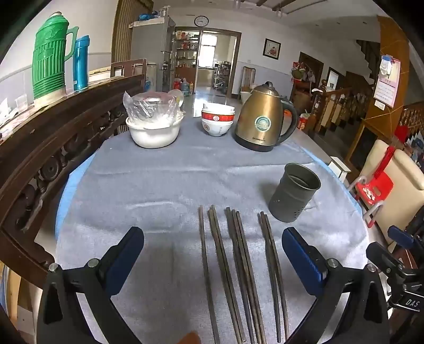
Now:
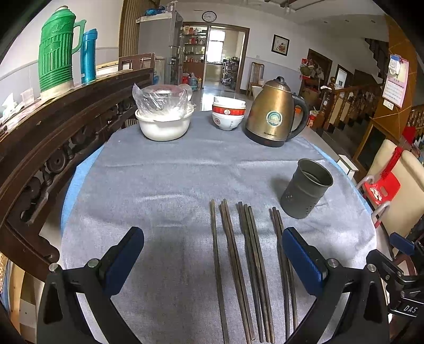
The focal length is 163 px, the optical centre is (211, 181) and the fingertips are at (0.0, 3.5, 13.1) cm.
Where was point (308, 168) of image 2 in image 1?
[295, 172]
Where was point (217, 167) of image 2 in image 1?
[206, 173]
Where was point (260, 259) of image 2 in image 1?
[248, 262]
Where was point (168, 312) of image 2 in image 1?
[160, 315]
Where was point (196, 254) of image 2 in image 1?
[185, 259]
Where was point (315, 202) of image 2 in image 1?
[303, 205]
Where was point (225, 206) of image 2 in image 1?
[213, 211]
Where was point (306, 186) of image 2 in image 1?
[293, 190]
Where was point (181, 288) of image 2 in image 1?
[171, 292]
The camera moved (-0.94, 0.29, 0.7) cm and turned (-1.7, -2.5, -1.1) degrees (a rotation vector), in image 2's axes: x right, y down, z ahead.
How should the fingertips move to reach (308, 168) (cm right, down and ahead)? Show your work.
Same point in image 1: (295, 172)
Lens distortion: too large to triangulate
Depth by eye ~ 28.7 cm
Right of the camera ~ 19.6 cm
Down from the camera ~ -2.7 cm
Offset = (right, down, depth) - fingertips = (19.6, -2.7, 28.7) - (0.0, 3.5, 13.1) = (19.6, -6.2, 15.6) cm
If I closed now, would that point be between the fingertips? no
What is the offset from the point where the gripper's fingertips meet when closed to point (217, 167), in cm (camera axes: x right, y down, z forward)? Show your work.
Same point in image 1: (206, 173)
Lens distortion: small
Without the rotation = (206, 173) rotated by (1.7, 2.5, 1.1) degrees = (213, 168)
Parallax in x = 213 - 217 = -4 px, too small to triangulate
Depth by eye ~ 38.2 cm
Right of the camera = (x - centre x) * depth / focal length = (217 - 211) * 38.2 / 163 = 1.4 cm
Down from the camera = (y - centre y) * depth / focal length = (167 - 181) * 38.2 / 163 = -3.3 cm
Offset = (right, down, depth) - fingertips = (1.4, -3.3, 38.2) - (0.0, 3.5, 13.1) = (1.4, -6.8, 25.1) cm
If I closed now, would that point be between the fingertips? no
